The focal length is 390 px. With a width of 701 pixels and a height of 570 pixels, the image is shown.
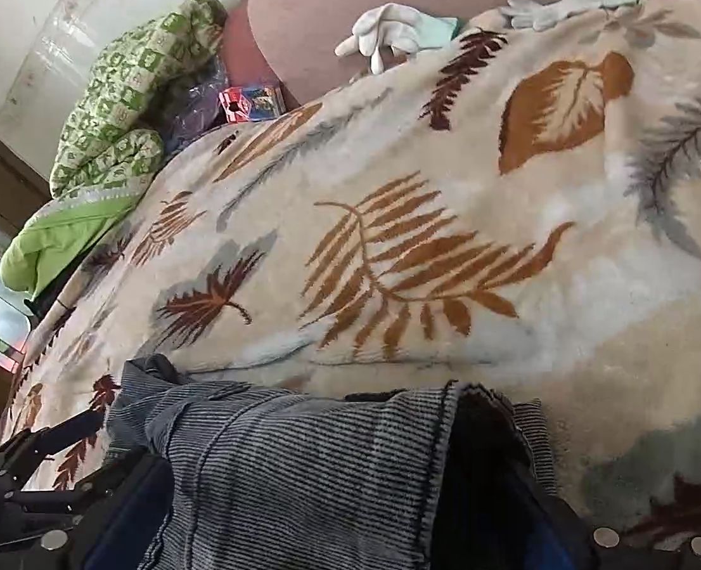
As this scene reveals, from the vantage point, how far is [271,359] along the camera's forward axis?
209mm

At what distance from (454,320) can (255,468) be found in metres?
0.106

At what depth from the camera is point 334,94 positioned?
47.8 centimetres

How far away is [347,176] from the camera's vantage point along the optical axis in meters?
0.303

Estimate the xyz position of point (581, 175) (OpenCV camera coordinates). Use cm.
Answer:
(12.6, -6.4, 18.1)

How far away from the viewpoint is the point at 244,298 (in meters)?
0.269

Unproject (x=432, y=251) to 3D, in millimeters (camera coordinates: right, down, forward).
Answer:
(44, -19, 206)

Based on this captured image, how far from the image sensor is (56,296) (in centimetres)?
56.6

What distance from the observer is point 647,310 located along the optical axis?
10.0cm

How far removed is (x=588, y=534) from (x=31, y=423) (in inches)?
23.81

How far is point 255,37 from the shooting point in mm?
502

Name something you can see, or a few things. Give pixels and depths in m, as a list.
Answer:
- pants [288, 498]: 0.091 m

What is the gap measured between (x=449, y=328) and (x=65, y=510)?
0.210m

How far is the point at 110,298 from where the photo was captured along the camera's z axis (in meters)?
0.437

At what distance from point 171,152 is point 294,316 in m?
0.552

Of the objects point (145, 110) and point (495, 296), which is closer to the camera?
point (495, 296)

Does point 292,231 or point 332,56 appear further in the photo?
point 332,56

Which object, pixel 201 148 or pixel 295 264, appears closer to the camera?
pixel 295 264
